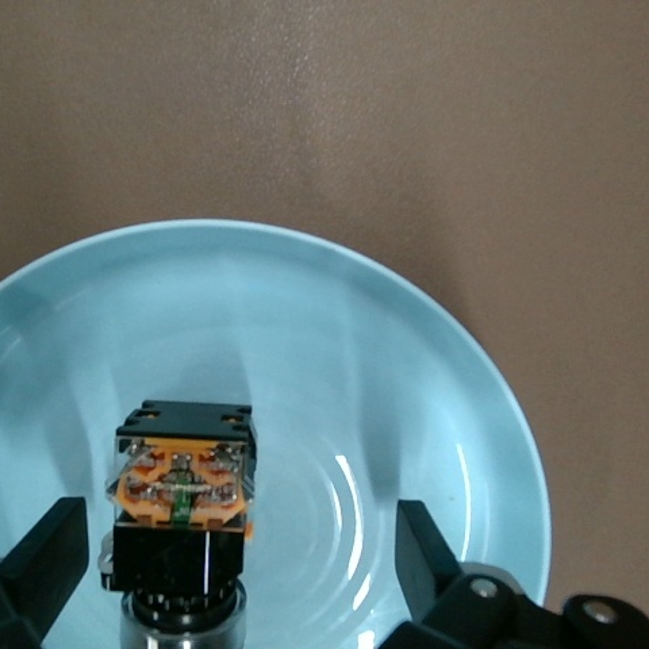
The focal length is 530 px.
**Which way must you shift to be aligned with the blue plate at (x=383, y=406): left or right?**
right

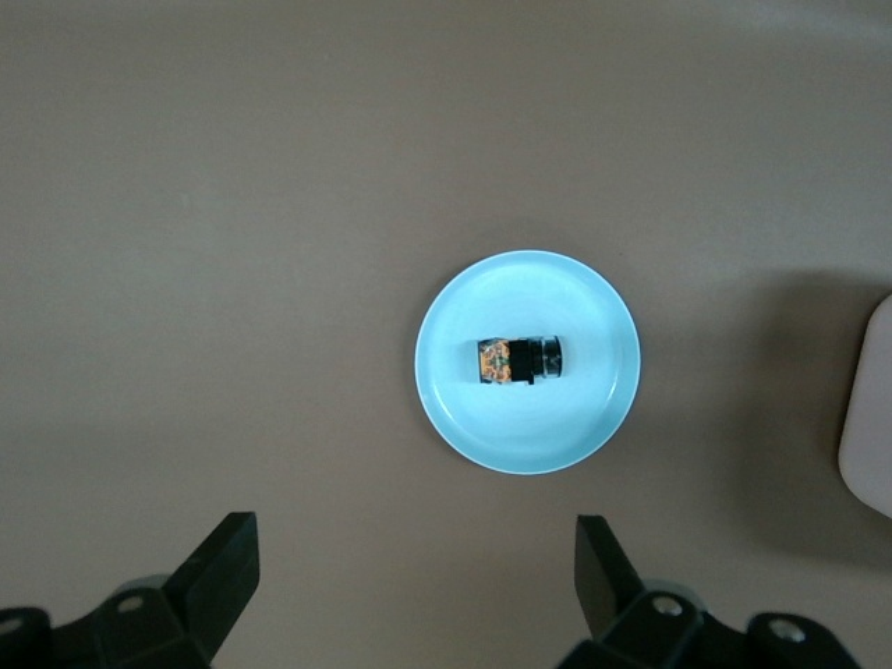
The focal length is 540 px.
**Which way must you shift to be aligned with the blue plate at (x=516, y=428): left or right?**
right

